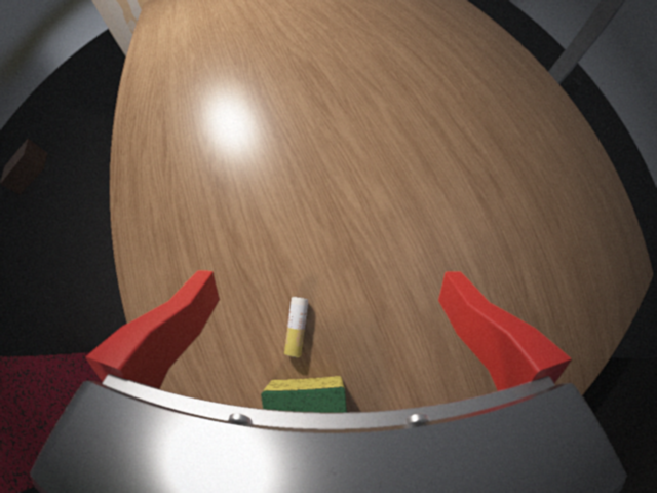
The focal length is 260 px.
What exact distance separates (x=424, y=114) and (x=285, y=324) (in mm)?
286

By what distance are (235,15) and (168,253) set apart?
18.63 inches

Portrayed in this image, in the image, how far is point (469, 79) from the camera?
30.6cm

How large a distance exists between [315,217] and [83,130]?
238.5 centimetres

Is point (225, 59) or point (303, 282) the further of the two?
point (225, 59)

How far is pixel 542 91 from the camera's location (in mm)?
319

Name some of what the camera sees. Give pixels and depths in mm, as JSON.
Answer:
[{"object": "battery", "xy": [296, 327], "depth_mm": 207}]

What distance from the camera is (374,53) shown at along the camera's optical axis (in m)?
0.310

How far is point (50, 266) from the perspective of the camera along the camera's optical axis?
1.024m

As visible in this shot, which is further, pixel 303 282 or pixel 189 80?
pixel 189 80

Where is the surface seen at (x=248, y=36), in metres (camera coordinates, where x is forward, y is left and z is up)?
(0.324, 0.133, 0.351)

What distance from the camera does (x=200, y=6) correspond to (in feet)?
1.223

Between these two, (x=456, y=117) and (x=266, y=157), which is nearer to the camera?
(x=266, y=157)

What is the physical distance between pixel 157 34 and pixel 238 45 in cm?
27.0

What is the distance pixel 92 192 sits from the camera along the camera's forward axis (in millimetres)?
1147

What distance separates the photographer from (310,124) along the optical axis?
272mm

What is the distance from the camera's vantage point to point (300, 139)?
0.267m

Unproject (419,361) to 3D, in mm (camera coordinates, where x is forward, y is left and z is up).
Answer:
(214, -83, -105)
